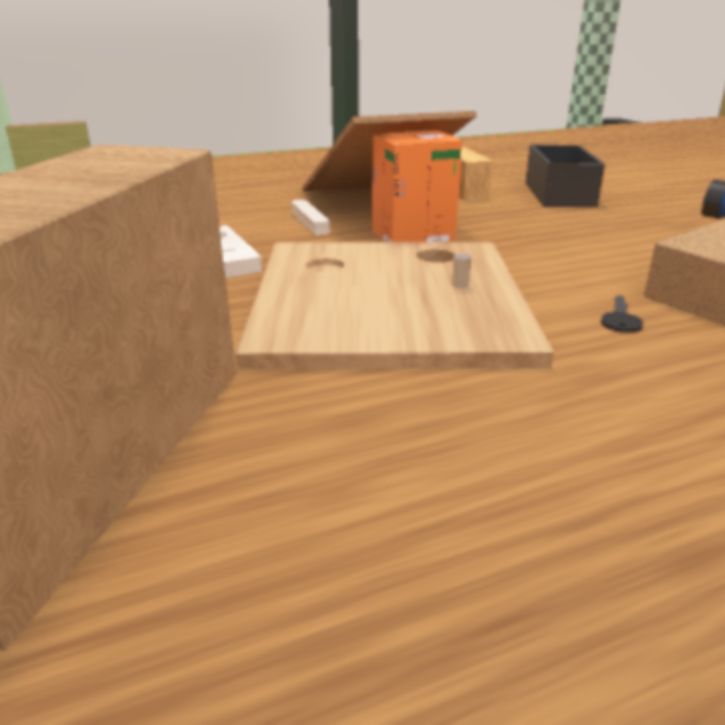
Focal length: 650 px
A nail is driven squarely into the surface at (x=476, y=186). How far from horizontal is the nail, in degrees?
roughly 1 deg
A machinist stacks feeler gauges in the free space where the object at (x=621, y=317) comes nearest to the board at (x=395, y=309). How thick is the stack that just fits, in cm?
roughly 4 cm
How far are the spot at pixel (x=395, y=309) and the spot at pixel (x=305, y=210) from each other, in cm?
roughly 21 cm
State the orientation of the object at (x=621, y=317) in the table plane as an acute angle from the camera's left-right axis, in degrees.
roughly 87 deg
